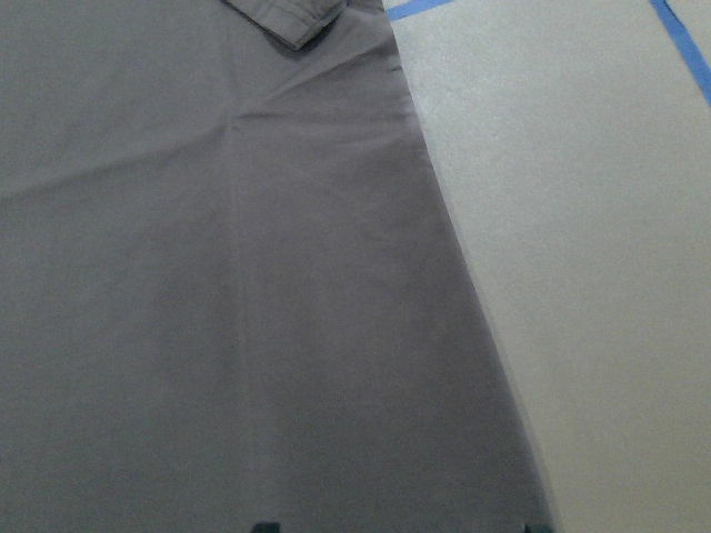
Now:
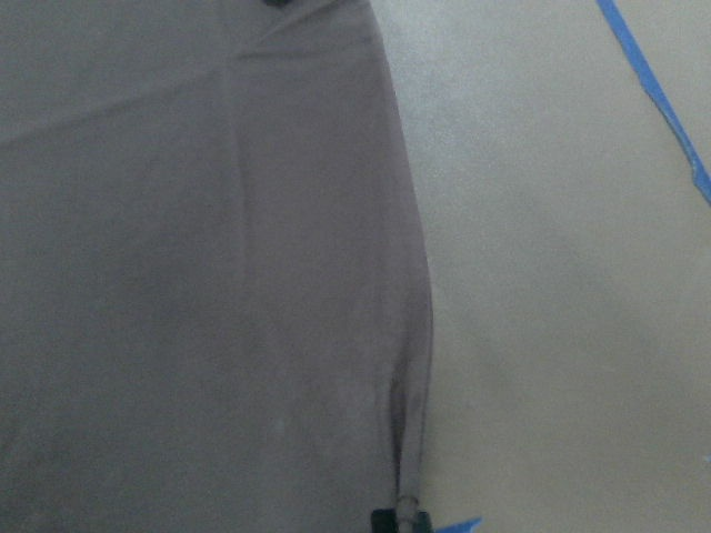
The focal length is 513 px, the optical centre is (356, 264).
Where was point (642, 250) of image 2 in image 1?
out of view
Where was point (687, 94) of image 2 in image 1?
out of view
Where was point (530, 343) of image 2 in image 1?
out of view
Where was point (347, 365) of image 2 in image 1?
out of view
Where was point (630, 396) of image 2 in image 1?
out of view
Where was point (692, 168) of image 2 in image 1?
out of view
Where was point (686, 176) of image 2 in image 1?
out of view
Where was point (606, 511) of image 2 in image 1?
out of view
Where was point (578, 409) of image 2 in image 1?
out of view
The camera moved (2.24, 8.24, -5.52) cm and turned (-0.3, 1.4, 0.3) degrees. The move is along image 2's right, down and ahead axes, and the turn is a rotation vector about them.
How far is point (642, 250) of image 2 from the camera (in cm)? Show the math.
Match in image 1: out of view, so can't triangulate
Depth: about 28.0 cm
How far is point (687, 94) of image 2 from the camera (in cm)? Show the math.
Match in image 1: out of view, so can't triangulate
Depth: about 30.3 cm
